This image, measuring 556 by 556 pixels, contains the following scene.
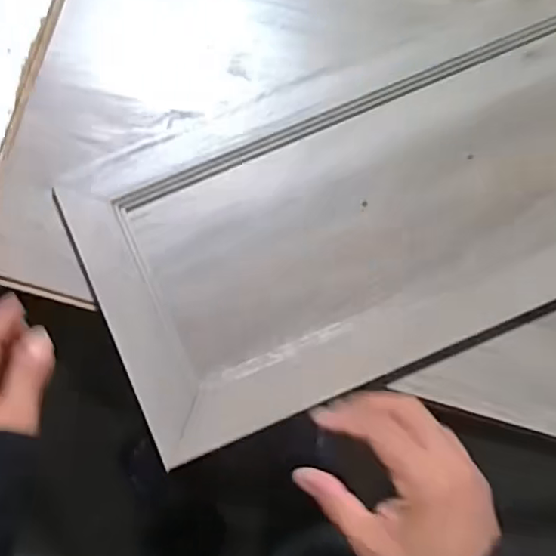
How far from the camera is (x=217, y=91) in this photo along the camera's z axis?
0.468m

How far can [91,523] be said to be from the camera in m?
1.098

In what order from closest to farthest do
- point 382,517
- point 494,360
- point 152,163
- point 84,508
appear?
point 382,517, point 152,163, point 494,360, point 84,508

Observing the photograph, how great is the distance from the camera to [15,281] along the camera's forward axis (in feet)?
1.433

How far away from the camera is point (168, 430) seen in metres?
0.424

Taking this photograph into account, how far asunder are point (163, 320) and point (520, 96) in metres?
0.344

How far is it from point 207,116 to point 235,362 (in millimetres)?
195

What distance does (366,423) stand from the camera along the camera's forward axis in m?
0.379

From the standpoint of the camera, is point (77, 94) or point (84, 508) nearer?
point (77, 94)

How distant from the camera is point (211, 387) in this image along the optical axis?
0.435 metres

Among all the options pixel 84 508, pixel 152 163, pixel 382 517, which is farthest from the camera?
pixel 84 508

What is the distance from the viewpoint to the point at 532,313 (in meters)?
0.487

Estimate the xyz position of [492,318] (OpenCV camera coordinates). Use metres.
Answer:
(0.157, 0.028, 0.484)

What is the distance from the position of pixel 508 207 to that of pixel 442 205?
0.171 ft

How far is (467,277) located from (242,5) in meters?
0.290

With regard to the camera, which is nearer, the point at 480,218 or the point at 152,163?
the point at 152,163

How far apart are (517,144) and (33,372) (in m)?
0.415

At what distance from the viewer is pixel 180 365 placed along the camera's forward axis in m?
0.431

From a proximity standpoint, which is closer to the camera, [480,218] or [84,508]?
[480,218]

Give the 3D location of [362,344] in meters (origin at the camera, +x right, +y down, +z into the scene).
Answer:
(0.060, 0.048, 0.468)

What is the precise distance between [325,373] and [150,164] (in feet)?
0.677

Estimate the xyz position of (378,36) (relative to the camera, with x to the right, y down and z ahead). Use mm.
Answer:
(81, -203, 491)

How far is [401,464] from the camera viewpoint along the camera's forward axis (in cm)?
35.5
